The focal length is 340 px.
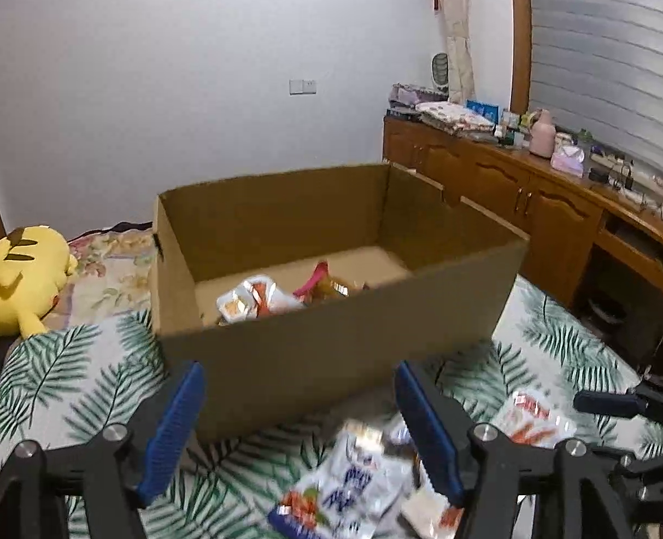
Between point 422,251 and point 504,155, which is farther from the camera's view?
point 504,155

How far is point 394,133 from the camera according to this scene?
6.865ft

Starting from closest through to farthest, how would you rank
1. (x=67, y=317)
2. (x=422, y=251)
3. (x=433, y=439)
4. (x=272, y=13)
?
(x=433, y=439) < (x=422, y=251) < (x=67, y=317) < (x=272, y=13)

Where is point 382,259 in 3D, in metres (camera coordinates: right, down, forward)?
(0.070, -0.013, 0.462)

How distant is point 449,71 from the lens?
174.4 centimetres

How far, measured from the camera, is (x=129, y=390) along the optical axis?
0.25 m

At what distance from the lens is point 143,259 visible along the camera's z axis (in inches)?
37.54

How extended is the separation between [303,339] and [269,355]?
0.02 metres

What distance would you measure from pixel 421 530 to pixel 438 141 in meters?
1.90

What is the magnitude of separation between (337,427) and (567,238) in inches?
54.04

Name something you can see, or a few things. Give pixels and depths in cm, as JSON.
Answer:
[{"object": "open cardboard box", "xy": [337, 346], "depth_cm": 21.4}, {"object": "small white pack", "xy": [430, 515], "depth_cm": 17.4}, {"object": "yellow plush toy", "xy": [17, 286], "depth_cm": 53.6}, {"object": "blue-and-white packet", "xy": [342, 488], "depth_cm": 18.4}]

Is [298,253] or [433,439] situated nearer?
[433,439]

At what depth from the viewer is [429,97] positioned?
6.137ft

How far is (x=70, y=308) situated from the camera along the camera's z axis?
67.9 cm

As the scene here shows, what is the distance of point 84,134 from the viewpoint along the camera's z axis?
4.368ft

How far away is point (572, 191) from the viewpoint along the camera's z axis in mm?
1088

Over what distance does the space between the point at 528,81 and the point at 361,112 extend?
3.662ft

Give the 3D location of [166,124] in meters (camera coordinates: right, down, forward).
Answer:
(-0.876, -0.797, 1.549)
